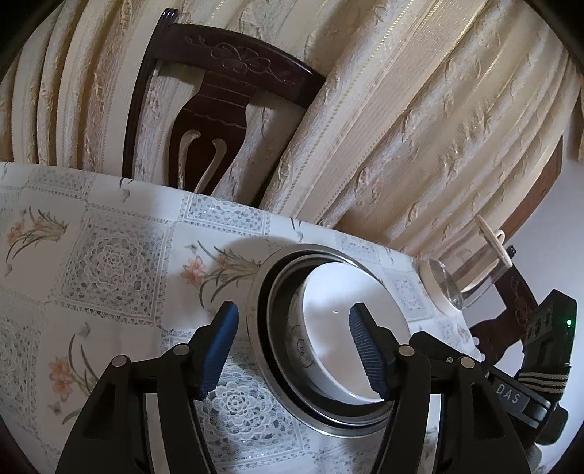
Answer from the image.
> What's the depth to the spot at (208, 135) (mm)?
406
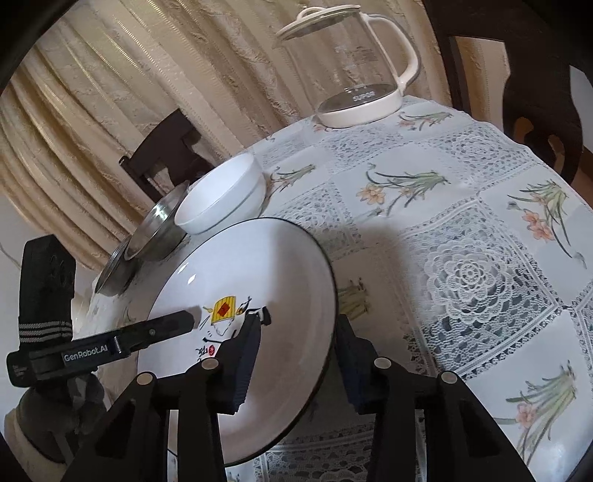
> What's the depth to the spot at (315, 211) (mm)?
202
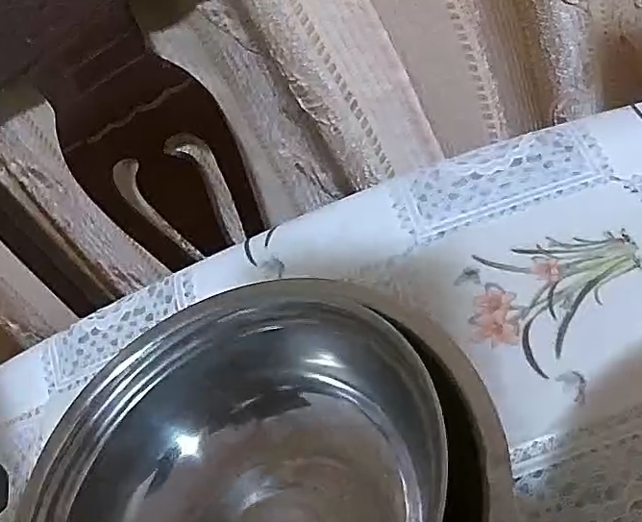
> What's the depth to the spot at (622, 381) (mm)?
175
